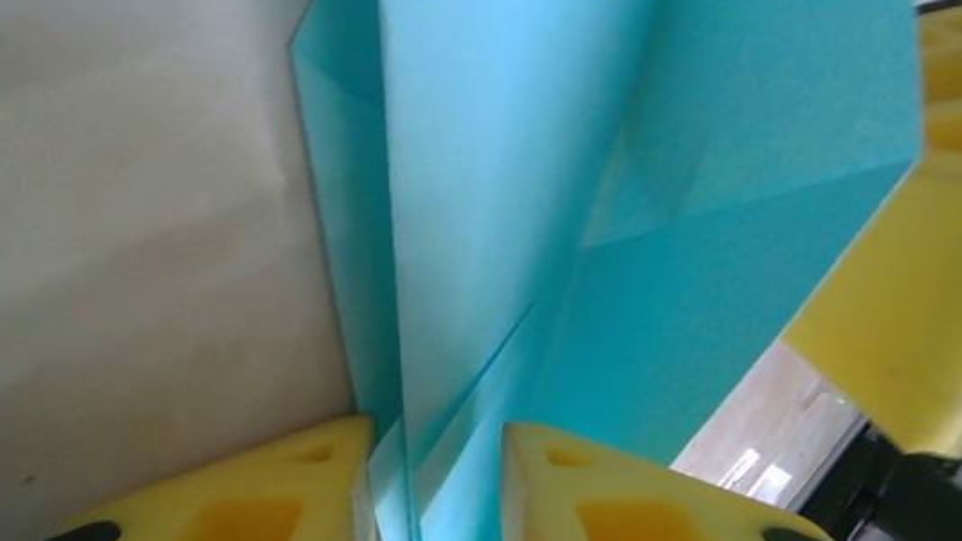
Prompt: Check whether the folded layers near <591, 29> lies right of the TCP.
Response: Yes

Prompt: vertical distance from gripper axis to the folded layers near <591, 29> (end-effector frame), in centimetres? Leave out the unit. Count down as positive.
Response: -5.1

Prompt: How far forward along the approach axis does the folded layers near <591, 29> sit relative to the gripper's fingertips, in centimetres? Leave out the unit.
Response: 2.4

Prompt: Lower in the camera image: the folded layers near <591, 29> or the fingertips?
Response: The fingertips

